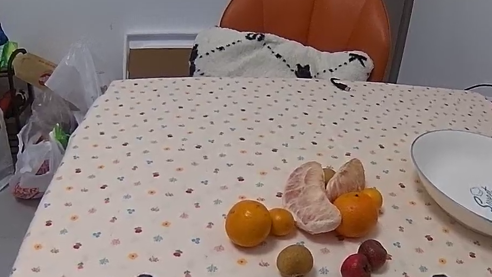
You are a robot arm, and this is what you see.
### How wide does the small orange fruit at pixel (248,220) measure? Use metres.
Approximately 0.036 metres.

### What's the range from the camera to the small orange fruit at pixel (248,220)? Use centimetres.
About 31.1 centimetres from the camera.

